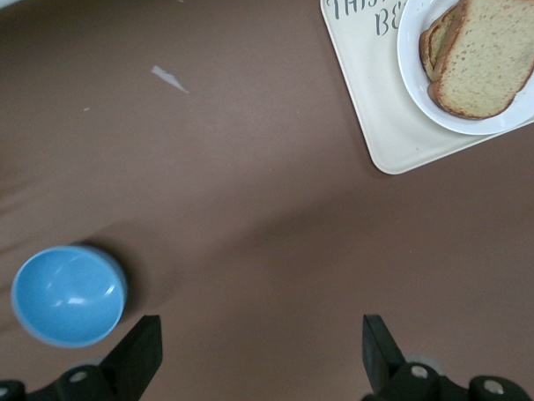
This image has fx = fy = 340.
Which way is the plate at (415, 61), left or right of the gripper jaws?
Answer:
Right, no doubt.
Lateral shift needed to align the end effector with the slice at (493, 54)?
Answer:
25.5 centimeters to the right, roughly.
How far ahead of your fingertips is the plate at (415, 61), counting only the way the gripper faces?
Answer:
30.7 centimeters from the fingertips.
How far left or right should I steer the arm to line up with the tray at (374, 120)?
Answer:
13.2 centimeters to the right to line up with the tray at (374, 120).
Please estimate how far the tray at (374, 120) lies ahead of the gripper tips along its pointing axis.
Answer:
Approx. 31.0 centimeters.
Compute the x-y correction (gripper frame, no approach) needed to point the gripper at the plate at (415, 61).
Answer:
To center the plate at (415, 61) on the tool axis, the gripper moves 18.3 centimeters to the right and 21.2 centimeters up.
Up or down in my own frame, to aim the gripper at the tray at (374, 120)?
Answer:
In the gripper's own frame, the vertical direction toward the tray at (374, 120) is up.
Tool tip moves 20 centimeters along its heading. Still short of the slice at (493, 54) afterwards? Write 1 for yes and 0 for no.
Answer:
1
